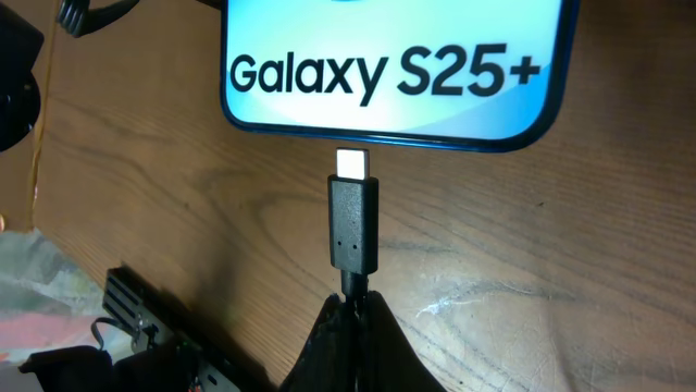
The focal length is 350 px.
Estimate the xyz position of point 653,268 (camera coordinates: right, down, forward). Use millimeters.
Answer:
(177, 42, 200)

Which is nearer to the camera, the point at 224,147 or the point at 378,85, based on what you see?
the point at 378,85

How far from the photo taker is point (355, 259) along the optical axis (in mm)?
89

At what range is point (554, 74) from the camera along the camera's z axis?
0.060 metres

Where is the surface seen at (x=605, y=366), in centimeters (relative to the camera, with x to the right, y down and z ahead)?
(15.8, 10.4, 21.2)

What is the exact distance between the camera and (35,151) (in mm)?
704

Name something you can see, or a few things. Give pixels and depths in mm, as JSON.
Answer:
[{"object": "charger", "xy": [352, 222], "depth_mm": 88}]

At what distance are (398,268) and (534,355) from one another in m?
0.109

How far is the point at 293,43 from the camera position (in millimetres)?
79

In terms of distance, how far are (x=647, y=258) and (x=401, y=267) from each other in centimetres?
15.4

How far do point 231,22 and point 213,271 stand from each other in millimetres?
371

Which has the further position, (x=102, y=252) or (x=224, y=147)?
(x=102, y=252)

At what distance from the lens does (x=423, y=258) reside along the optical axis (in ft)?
0.899

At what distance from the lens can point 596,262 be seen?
0.214 meters

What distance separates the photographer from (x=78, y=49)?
23.52 inches

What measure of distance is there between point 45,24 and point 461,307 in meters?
0.856

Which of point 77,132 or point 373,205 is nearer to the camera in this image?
point 373,205

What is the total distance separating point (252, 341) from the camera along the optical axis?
1.235 ft
